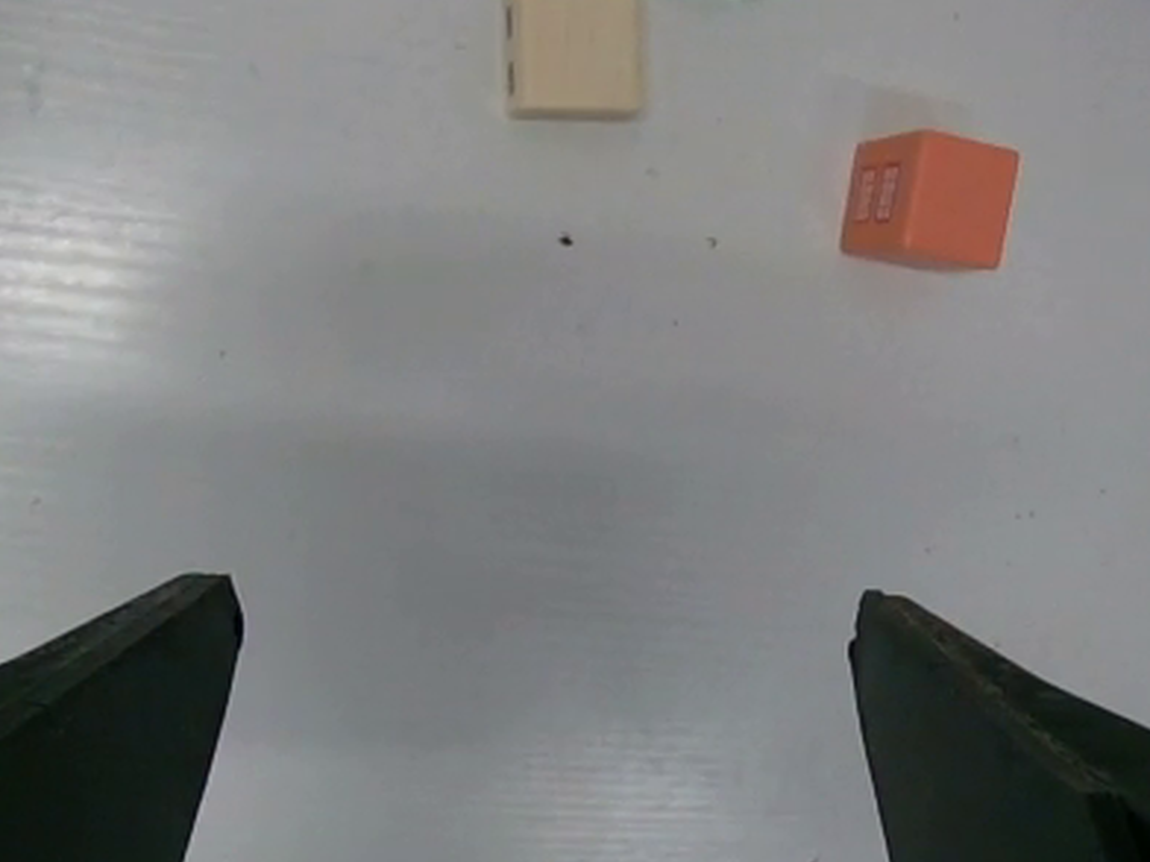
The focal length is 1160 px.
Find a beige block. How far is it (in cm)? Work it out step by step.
Pixel: (573, 30)
Edge pixels: (506, 48), (641, 48)
Apparent span = 641 − 506 = 135 px
True span ≈ 3.1 cm
Distance from the camera = focal length × true span / apparent span = 1160 × 3.1 / 135 = 26.6 cm
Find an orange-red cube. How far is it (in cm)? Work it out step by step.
Pixel: (931, 192)
Edge pixels: (850, 185), (1009, 212)
Apparent span = √((1009 − 850)² + (212 − 185)²) = 161 px
True span ≈ 4.0 cm
Distance from the camera = focal length × true span / apparent span = 1160 × 4.0 / 161 = 28.8 cm
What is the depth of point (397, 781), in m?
0.290
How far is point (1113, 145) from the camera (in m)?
0.326
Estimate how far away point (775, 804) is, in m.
0.324
